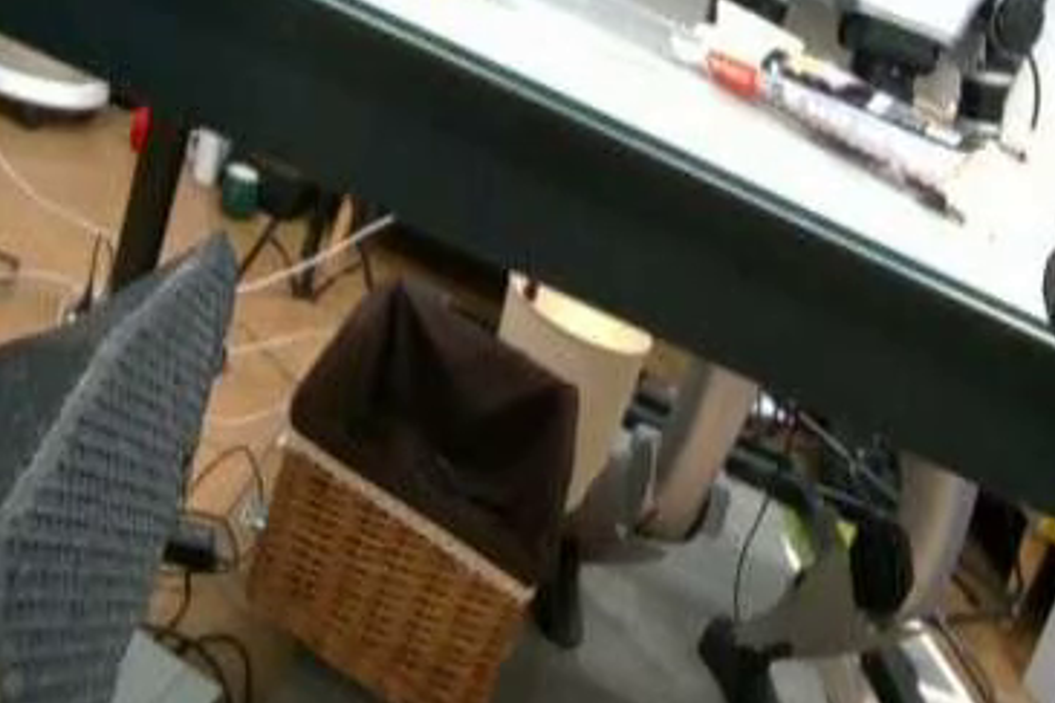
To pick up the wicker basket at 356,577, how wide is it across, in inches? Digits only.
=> 7.2
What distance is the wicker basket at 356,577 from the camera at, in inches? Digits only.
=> 40.6
